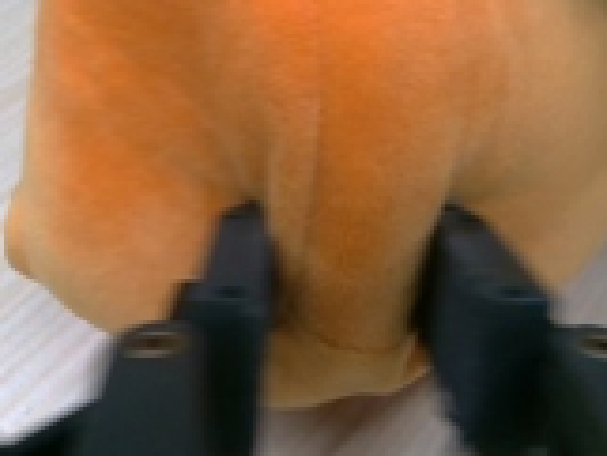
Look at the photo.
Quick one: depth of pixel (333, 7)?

0.091 m

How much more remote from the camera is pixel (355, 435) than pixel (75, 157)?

0.044 m

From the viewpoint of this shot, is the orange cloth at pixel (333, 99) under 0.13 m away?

Yes

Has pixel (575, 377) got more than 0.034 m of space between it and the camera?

Yes

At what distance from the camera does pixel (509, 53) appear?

0.093 m

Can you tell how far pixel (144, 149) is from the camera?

0.101 m

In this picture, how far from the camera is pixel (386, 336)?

0.099 m

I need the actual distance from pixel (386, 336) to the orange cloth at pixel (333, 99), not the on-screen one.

0.040 m

